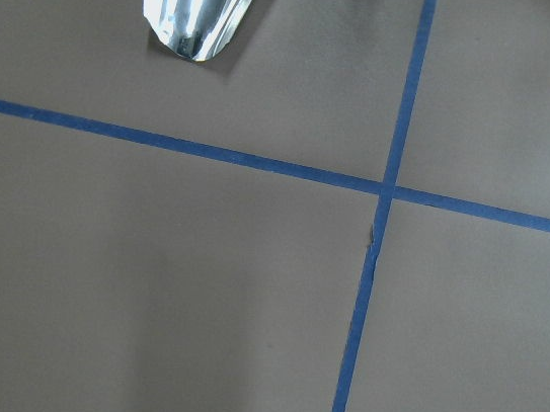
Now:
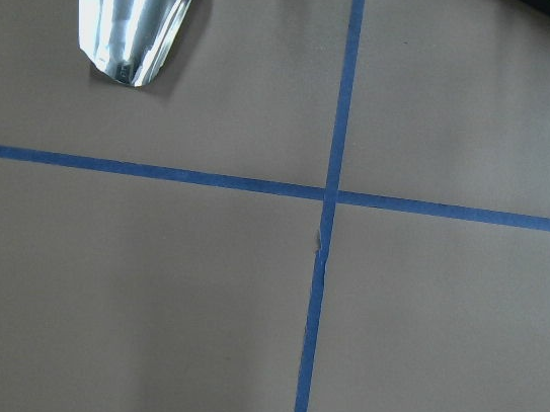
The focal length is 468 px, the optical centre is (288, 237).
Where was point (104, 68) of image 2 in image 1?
[167, 41]
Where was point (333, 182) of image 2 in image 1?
[391, 177]
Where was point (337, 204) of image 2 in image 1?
[393, 200]
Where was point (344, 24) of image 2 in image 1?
[416, 14]
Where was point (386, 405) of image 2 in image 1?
[425, 404]
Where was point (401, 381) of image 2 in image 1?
[443, 382]
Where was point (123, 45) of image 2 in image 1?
[186, 16]
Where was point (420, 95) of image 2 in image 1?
[488, 95]
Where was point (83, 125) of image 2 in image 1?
[138, 97]
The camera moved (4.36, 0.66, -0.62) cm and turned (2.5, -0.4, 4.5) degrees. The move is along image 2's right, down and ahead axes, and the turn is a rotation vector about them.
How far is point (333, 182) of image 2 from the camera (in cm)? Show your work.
In image 1: (391, 177)
Lens distortion: small
Corrected for the turn = (391, 177) rotated by (-2.5, 0.4, -4.5) degrees = (390, 190)
Parallax in x = 390 - 333 = 57 px
Pixels from centre = 390 - 288 = 102 px
Depth = (focal length * move right - pixels from centre * move ahead) / parallax = (468 * 4.36 - 102 * (-0.62)) / 57 = (2040.48 - (-63.24)) / 57 = 2103.72 / 57 = 36.9 cm
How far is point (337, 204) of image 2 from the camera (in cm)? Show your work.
In image 1: (393, 200)
Lens distortion: small
Corrected for the turn = (393, 200) rotated by (-2.5, 0.4, -4.5) degrees = (394, 212)
Parallax in x = 394 - 337 = 57 px
Pixels from centre = 394 - 288 = 106 px
Depth = (focal length * move right - pixels from centre * move ahead) / parallax = (468 * 4.36 - 106 * (-0.62)) / 57 = (2040.48 - (-65.72)) / 57 = 2106.2 / 57 = 37.0 cm
